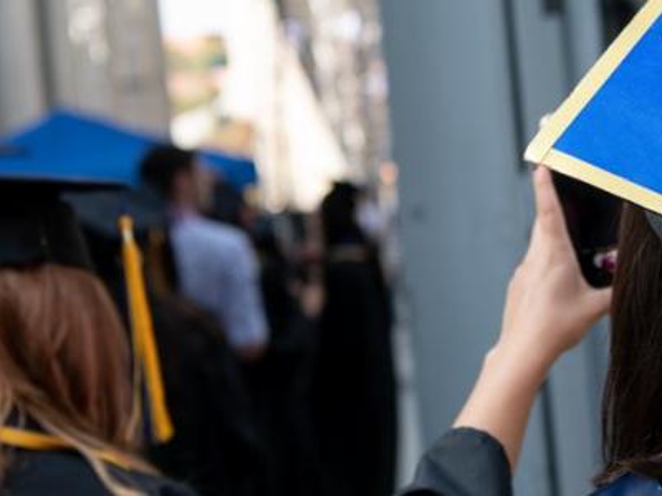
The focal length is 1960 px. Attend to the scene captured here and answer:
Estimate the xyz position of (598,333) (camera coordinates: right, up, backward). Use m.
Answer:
(0.53, -0.17, -3.86)

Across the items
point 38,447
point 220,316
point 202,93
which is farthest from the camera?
point 202,93

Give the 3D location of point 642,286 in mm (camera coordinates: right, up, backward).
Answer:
(286, -36, -1784)

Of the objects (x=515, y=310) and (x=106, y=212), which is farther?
(x=106, y=212)

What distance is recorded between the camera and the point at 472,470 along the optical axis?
1.86 meters

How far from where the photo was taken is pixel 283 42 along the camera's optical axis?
1926 inches

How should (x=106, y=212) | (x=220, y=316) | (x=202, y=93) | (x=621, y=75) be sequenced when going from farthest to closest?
(x=202, y=93) > (x=220, y=316) > (x=106, y=212) > (x=621, y=75)

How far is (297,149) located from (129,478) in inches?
2040

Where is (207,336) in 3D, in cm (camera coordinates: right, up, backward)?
(-34, -25, -550)

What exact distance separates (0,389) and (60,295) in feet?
0.74

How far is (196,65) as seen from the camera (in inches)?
2774

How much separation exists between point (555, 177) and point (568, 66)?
189 centimetres

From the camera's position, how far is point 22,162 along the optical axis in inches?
333

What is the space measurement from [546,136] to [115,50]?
16691mm

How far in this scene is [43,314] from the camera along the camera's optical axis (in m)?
2.92

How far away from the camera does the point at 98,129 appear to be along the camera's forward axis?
26.7 ft

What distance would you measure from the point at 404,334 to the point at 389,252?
3.48m

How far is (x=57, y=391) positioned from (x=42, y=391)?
1.0 inches

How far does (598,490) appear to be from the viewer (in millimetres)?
1828

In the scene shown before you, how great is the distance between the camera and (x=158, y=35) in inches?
770

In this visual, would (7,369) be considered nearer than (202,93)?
Yes

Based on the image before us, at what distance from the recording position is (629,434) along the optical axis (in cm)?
185

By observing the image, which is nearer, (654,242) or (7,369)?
(654,242)
